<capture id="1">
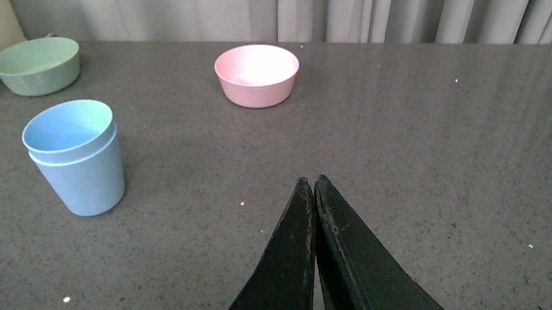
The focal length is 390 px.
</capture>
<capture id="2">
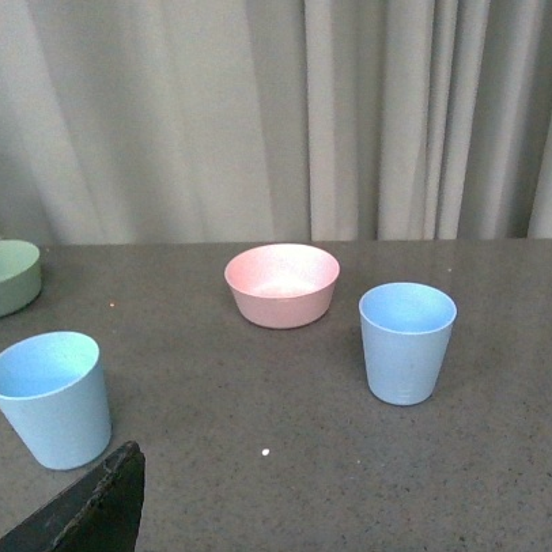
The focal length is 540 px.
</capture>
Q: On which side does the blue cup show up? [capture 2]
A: right
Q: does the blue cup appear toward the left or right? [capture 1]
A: left
